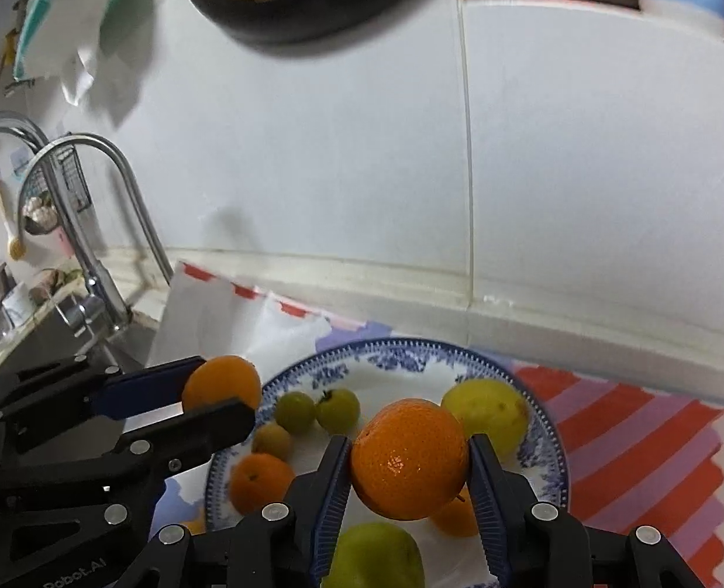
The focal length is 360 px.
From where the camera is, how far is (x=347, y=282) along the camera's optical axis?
297mm

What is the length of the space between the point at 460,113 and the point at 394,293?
0.14 meters

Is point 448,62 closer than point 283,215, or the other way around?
point 448,62

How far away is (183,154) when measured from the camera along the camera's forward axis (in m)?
0.32

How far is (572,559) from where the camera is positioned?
0.05 m

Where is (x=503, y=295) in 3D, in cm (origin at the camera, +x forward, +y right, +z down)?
(23.7, 9.8, -0.1)

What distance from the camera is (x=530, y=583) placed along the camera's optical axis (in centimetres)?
4.9

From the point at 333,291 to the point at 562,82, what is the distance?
0.754ft

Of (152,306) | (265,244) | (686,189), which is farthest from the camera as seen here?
(152,306)

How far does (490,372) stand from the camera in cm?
22.8

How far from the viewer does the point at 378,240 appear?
0.881 feet

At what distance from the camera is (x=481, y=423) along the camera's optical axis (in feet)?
0.53

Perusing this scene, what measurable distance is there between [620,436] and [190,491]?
29.2 cm

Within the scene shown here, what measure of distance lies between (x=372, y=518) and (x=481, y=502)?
0.383ft

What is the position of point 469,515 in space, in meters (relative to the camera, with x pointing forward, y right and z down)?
(0.141, 0.049, 0.104)

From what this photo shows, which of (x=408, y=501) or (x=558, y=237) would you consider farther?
(x=558, y=237)

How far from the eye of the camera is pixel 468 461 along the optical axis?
94 millimetres

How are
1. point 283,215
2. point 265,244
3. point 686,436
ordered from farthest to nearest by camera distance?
point 265,244
point 283,215
point 686,436

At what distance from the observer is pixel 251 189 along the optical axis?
0.30 m

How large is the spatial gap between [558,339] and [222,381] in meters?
0.20

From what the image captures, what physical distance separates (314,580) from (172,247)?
0.47m

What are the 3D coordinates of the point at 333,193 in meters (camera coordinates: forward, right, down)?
(0.264, -0.022, -0.075)

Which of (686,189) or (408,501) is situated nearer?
(408,501)
